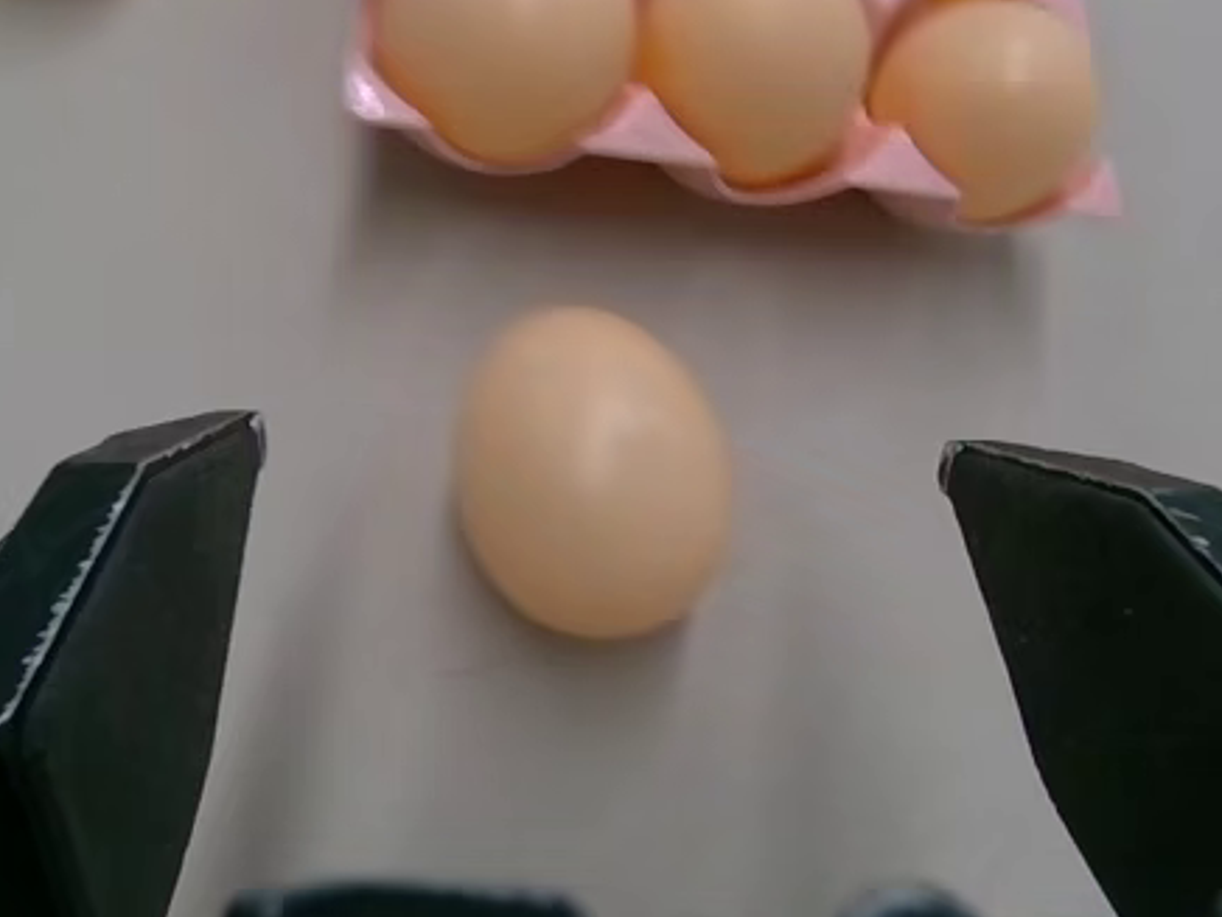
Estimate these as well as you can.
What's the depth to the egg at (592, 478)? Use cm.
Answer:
approximately 14.3 cm
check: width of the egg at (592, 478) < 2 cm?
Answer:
no
